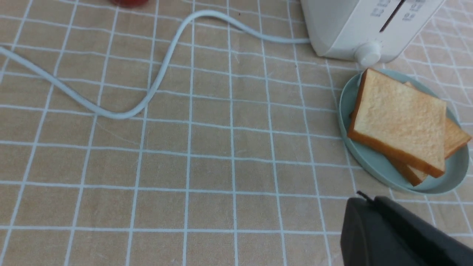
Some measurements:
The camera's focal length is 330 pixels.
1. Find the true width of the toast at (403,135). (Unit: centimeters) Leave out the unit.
10.8
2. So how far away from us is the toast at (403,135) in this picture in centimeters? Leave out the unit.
38.6
